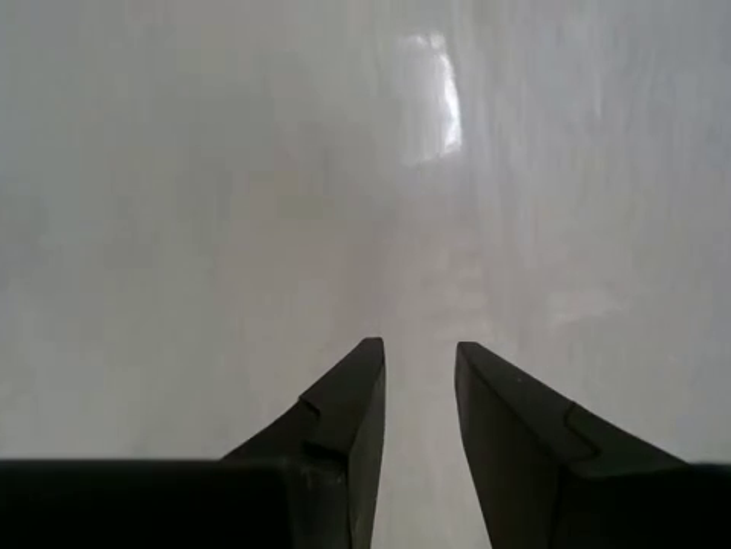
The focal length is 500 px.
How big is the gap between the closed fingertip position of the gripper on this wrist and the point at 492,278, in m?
0.130

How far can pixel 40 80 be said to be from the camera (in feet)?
0.703

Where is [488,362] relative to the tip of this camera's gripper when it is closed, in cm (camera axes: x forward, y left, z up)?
(-1.8, -1.0, 0.3)

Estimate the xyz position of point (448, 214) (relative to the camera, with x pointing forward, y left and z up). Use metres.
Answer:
(0.222, -0.038, 0.027)

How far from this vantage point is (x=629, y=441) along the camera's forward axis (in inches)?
2.48

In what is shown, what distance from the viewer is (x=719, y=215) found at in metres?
0.221

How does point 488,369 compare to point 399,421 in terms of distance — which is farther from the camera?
point 399,421

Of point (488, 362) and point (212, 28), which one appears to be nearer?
point (488, 362)

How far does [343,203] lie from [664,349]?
0.173m

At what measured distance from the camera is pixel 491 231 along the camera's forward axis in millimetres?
224

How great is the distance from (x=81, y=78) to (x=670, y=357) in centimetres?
30.3

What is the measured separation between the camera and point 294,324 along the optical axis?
23.6 cm

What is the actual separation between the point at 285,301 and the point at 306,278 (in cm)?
1.5

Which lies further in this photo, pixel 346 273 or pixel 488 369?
pixel 346 273

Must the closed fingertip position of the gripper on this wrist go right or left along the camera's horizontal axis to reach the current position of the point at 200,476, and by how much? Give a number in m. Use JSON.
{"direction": "left", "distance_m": 0.025}

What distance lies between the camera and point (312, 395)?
0.077m

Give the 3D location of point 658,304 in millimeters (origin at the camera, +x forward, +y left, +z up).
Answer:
(232, -141, -14)

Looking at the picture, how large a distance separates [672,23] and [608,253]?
100 mm

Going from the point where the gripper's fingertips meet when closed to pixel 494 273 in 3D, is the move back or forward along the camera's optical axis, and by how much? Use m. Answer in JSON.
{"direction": "forward", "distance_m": 0.120}

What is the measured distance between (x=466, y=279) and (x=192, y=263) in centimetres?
12.8

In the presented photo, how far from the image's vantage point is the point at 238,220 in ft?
0.735

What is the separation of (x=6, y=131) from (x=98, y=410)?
0.138 meters

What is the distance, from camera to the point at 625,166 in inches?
8.49

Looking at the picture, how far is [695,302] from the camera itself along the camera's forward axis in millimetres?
231

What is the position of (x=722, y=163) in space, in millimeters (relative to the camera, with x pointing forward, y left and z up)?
(215, -161, 50)
